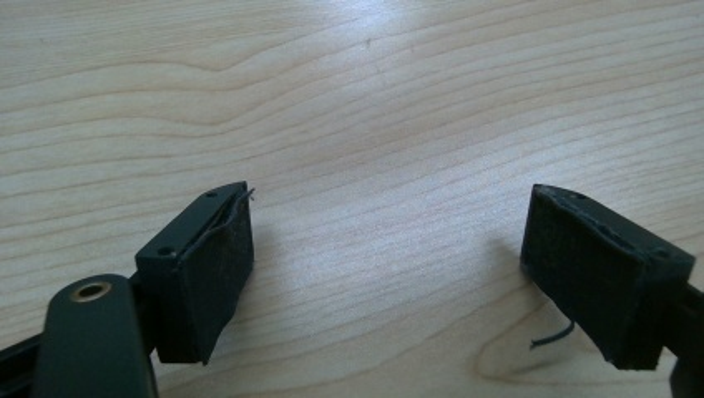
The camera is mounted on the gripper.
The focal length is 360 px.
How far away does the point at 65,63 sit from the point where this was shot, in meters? 0.163
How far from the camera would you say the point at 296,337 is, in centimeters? 12.2
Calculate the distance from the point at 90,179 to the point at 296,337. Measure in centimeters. 10.3
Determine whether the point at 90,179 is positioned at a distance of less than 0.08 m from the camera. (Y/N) N.
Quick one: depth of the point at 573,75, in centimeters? 16.0
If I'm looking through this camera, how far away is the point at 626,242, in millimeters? 68
